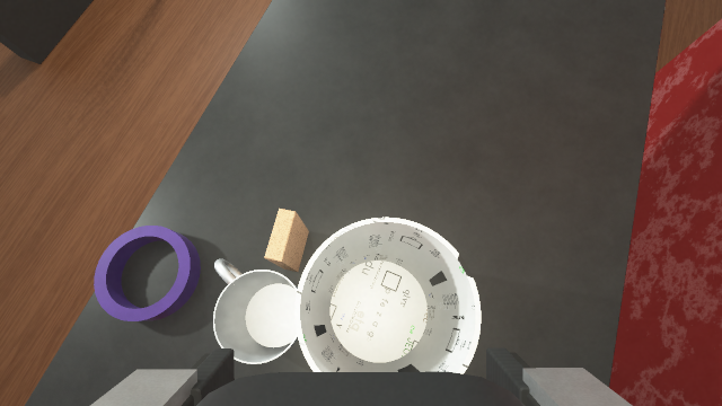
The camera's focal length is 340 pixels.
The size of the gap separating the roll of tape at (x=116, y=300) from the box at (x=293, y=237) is 0.09 m.
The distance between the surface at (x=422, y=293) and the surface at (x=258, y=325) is 0.18 m.
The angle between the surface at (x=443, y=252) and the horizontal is 87°.
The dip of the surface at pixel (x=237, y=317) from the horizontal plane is 82°.
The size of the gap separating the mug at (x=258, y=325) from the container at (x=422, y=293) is 0.01 m.
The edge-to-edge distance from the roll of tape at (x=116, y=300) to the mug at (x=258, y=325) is 0.04 m.
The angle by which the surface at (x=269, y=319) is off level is 0°.
